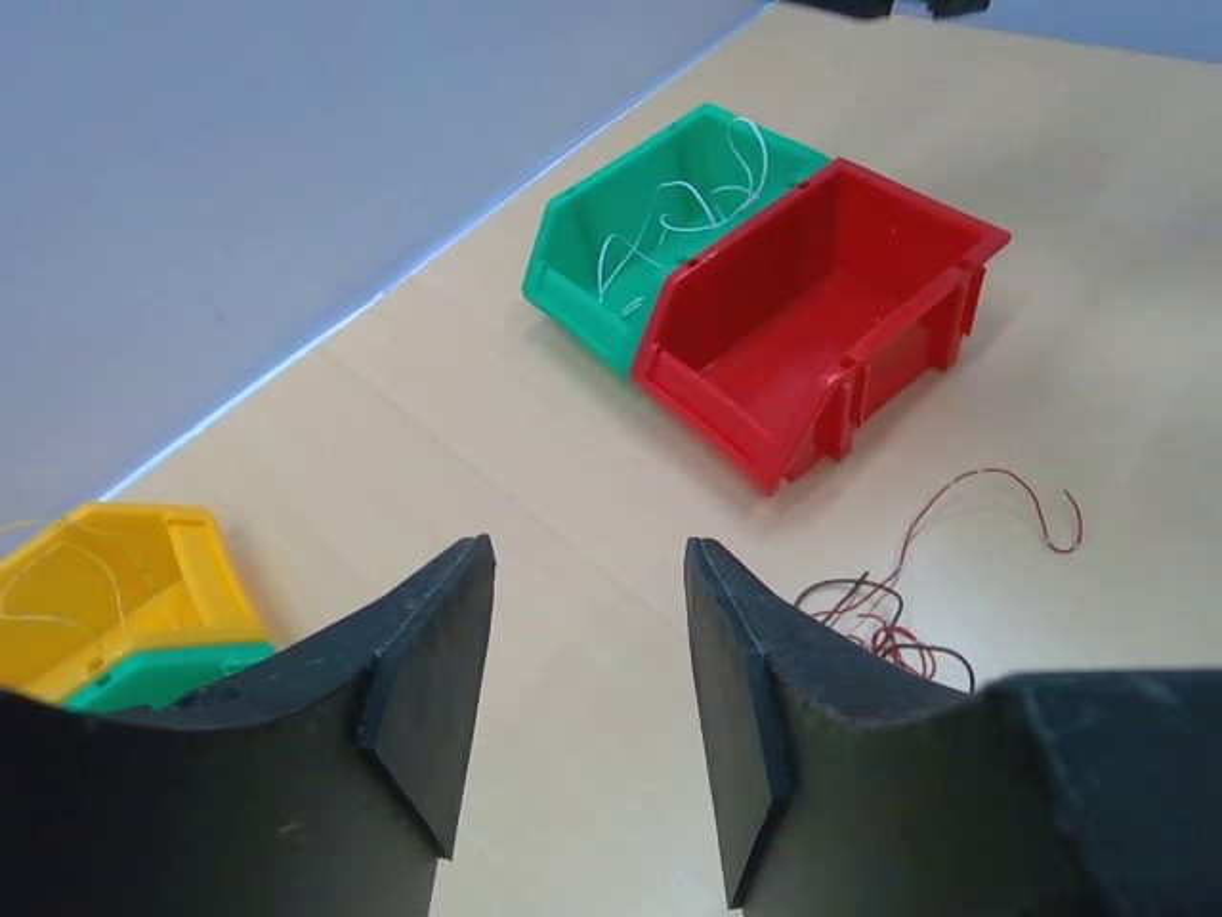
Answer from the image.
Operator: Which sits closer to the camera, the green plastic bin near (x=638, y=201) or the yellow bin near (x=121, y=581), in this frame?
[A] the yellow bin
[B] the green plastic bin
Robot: [A]
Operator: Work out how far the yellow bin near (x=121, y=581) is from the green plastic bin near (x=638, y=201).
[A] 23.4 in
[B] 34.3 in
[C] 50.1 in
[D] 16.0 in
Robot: [D]
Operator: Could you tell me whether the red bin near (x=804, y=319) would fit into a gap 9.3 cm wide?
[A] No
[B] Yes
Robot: [A]
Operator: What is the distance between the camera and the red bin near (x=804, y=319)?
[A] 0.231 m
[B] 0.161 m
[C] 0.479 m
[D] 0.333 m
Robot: [C]
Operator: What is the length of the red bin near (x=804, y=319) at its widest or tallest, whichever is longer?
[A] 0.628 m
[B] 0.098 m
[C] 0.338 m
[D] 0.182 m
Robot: [D]
